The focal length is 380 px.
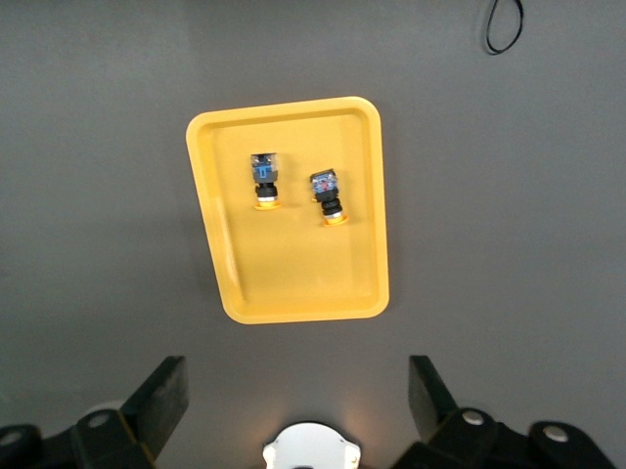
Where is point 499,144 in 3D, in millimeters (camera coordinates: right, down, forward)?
(255, -128, 523)

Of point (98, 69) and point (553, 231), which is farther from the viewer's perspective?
point (553, 231)

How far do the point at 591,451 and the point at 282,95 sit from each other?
0.509 m

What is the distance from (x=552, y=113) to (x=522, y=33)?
0.367 ft

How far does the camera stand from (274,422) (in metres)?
0.730

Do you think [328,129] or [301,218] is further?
[301,218]

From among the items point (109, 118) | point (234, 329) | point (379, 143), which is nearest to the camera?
point (379, 143)

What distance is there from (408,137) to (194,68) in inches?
12.23

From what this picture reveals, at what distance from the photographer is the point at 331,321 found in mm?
642

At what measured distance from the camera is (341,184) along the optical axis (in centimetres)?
55.8

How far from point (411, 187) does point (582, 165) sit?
23.7cm

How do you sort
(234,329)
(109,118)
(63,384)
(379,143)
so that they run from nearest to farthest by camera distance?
(379,143), (109,118), (234,329), (63,384)

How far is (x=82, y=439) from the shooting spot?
98 millimetres

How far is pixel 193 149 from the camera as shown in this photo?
523 mm

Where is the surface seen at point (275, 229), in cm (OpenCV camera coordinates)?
(-6.3, -1.1, 58.9)

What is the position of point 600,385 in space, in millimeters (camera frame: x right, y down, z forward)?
(492, 259, 649)

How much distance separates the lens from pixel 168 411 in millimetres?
133

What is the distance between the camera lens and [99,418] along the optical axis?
10.5cm

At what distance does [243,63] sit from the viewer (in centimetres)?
51.0

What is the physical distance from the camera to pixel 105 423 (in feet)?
0.339

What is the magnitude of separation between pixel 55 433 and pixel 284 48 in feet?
2.869

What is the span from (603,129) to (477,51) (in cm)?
20.4

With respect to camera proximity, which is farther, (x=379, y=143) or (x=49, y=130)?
(x=49, y=130)
